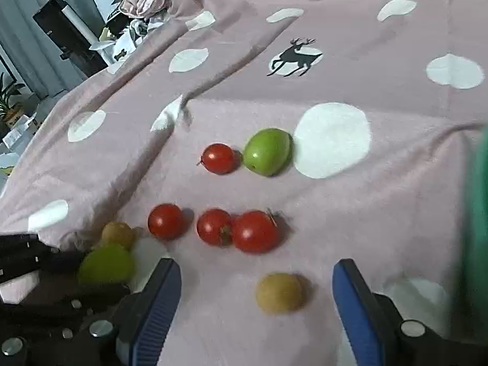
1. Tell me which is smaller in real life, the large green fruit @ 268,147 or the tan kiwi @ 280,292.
The tan kiwi.
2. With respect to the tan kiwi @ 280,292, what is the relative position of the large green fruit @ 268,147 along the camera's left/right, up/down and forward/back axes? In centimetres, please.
0.5 cm left, then 9.2 cm up, then 8.0 cm forward.
